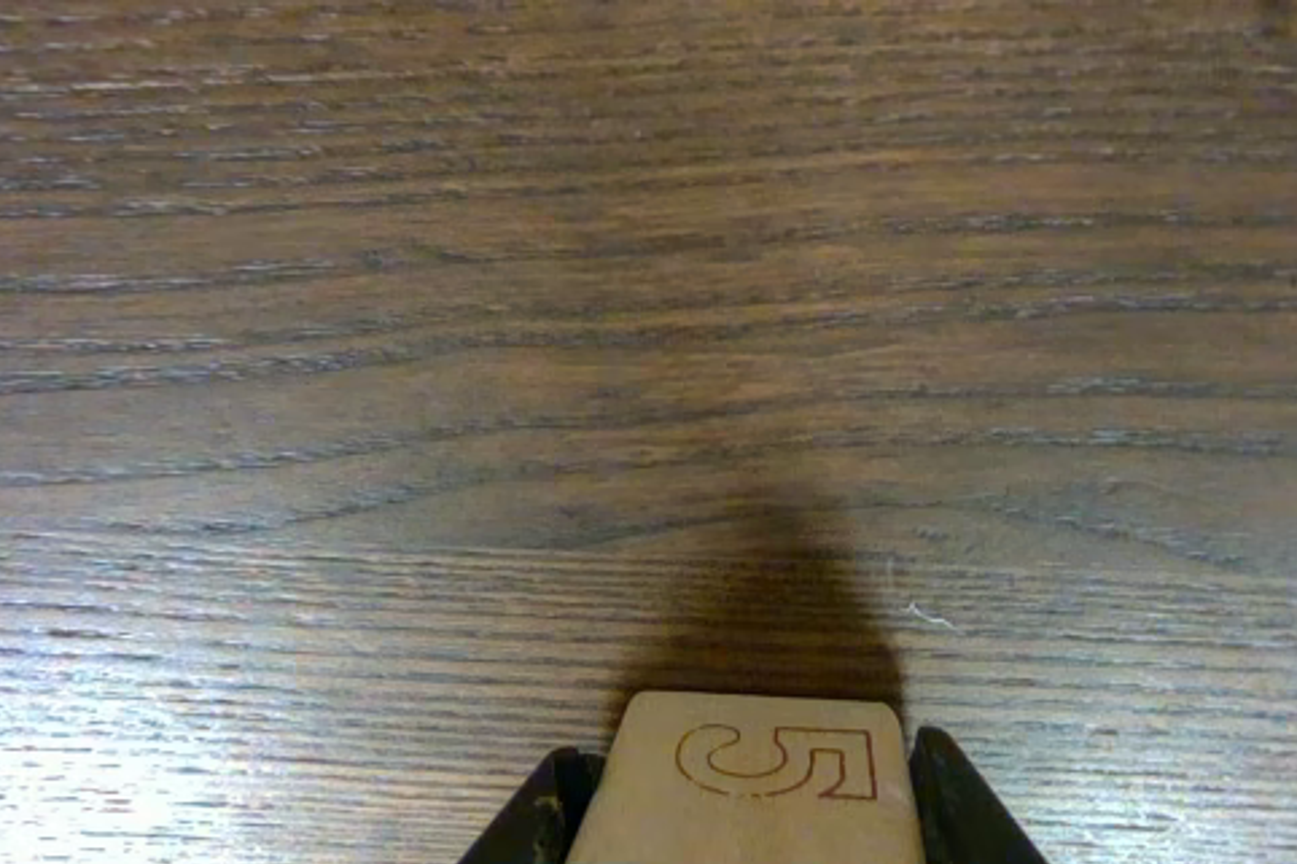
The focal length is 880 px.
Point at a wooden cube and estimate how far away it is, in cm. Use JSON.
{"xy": [746, 851], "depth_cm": 7.3}
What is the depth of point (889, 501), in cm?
9.7
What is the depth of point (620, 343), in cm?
9.3
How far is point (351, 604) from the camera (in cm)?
10.1
